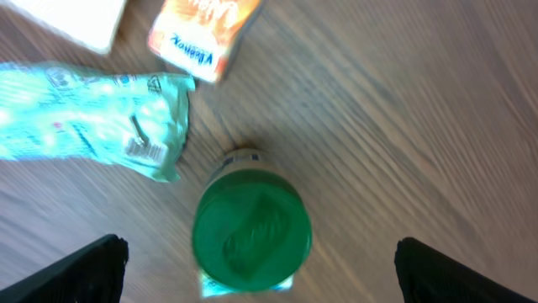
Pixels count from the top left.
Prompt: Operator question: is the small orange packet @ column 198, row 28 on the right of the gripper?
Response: No

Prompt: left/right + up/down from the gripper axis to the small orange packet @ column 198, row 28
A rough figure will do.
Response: 4cm left; 7cm up.

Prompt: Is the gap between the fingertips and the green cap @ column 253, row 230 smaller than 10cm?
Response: Yes

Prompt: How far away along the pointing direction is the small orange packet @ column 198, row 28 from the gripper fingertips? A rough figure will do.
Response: 11cm forward.

